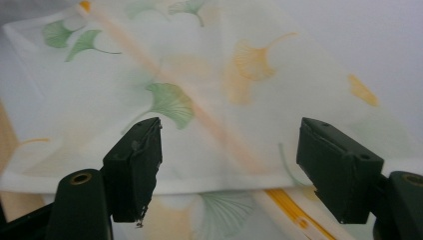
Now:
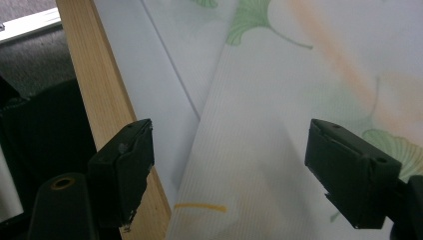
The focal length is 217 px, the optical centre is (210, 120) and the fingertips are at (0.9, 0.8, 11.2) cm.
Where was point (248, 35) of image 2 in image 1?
[79, 55]
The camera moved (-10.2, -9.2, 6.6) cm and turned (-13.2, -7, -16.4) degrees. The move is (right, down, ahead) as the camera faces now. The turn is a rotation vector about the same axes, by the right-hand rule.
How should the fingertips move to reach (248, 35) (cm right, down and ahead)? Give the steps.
Match in image 1: (79, 55)
Lens distortion: small
Corrected for the turn = (79, 55) rotated by (13.2, 7, 16.4) degrees = (131, -32)
Disparity in x = 131 − 248 = -117 px
Pixels from centre = 131 − 210 = -79 px
Depth = (focal length × move right − pixels from centre × move ahead) / disparity = (217 × (-10.2) − (-79) × 6.6) / (-117) = (-2213.4 − (-521.4)) / (-117) = -1692 / (-117) = 14.5 cm
Right of the camera = (x − centre x) × depth / focal length = (248 − 210) × 14.5 / 217 = 2.5 cm
Down from the camera = (y − centre y) × depth / focal length = (35 − 120) × 14.5 / 217 = -5.7 cm
From the fingertips = (right, down, depth) − fingertips = (2.5, -5.7, 14.5) − (0.9, 0.8, 11.2) = (1.6, -6.5, 3.3) cm
Would the fingertips close on that exact spot? no
